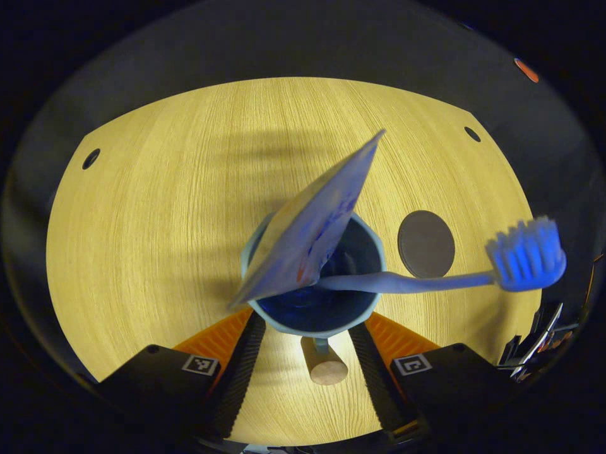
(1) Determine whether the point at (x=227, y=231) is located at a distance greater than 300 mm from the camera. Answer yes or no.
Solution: No
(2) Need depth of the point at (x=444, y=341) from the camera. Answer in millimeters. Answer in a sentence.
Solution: Looking through the camera, the point at (x=444, y=341) is about 198 mm away.
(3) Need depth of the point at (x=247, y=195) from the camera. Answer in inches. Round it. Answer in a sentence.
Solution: The z-distance from the camera to the point at (x=247, y=195) is 9 in.
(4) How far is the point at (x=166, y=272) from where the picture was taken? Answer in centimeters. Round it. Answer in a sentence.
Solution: From where the picture was taken, the point at (x=166, y=272) is about 19 cm away.
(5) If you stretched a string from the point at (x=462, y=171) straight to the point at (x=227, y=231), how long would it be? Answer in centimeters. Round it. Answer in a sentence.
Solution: The actual distance between the point at (x=462, y=171) and the point at (x=227, y=231) is close to 42 cm.
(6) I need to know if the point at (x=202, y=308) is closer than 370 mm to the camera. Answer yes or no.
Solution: Yes
